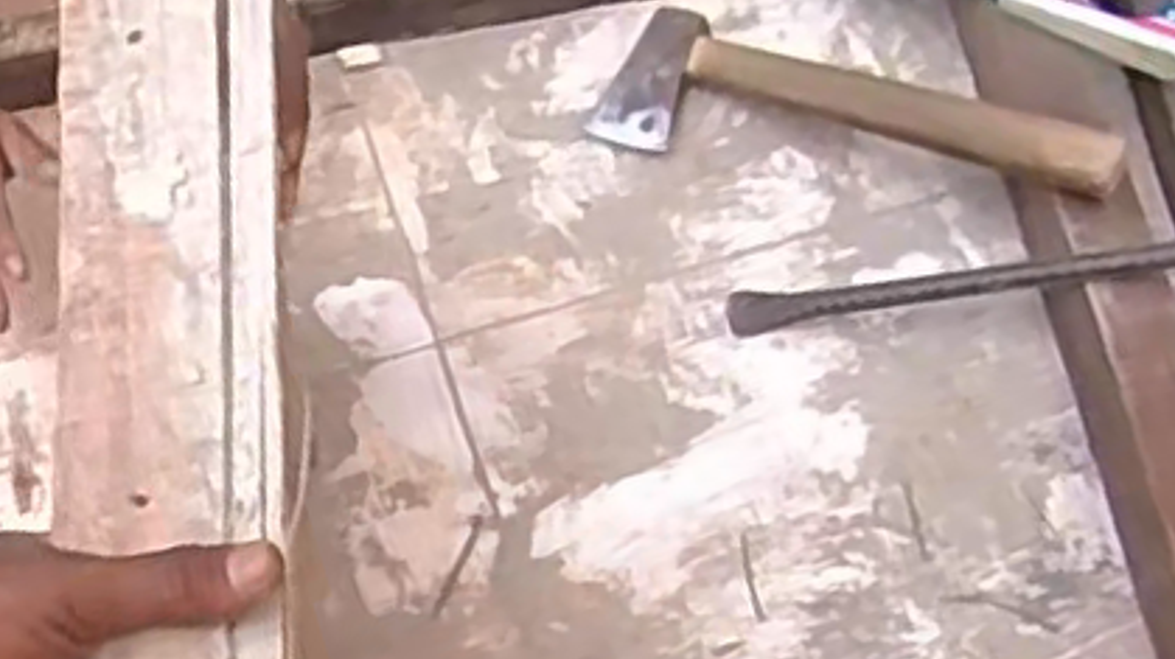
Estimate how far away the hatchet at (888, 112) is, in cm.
103.3
